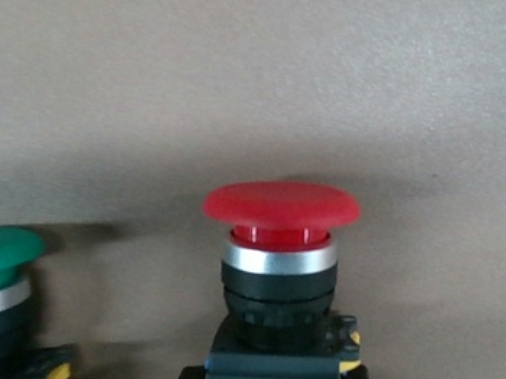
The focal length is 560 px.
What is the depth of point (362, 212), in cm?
16.4
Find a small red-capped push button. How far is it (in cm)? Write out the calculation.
Pixel: (276, 215)
Endpoints: (209, 216), (358, 216)
Apparent span = 358 - 209 = 149 px
Physical span: about 3.7 cm
Depth = focal length * physical span / apparent span = 560 * 3.7 / 149 = 13.9 cm
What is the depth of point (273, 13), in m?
0.159
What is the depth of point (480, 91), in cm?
16.0
